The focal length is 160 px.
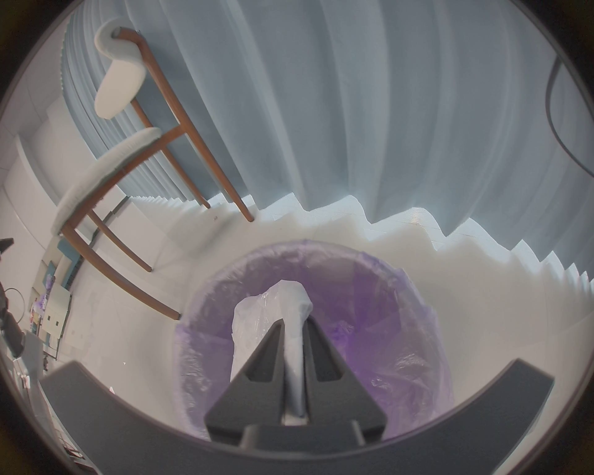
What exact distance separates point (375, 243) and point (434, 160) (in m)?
0.259

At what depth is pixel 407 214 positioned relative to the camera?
1.418ft

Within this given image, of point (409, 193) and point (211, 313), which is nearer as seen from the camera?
point (211, 313)

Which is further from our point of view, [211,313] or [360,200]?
[360,200]

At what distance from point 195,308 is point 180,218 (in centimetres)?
87.6

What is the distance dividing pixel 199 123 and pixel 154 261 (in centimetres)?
66.4

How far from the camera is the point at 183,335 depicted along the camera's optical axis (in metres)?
0.127

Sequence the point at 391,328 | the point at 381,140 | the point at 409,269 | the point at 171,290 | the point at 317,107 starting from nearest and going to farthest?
the point at 391,328 → the point at 381,140 → the point at 317,107 → the point at 409,269 → the point at 171,290

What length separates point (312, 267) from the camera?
16.4 cm

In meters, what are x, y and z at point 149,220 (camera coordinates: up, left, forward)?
(0.140, 1.146, 0.966)

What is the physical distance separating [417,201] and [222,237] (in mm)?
672

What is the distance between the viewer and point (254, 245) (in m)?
0.523

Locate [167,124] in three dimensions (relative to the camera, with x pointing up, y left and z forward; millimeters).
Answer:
(392, 446, 385)

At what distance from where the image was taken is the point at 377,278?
129 millimetres

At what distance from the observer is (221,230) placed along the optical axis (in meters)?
0.616

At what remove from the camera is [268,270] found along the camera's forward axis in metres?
0.173

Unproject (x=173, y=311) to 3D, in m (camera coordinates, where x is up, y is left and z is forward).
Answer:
(-0.223, 0.374, 0.387)

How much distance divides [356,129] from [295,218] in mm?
332

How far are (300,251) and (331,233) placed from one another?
1.077ft

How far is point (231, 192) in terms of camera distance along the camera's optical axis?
19.75 inches

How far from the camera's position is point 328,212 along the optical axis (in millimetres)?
522

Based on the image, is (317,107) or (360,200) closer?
(317,107)

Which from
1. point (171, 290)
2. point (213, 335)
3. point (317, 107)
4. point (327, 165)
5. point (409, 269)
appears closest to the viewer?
point (213, 335)
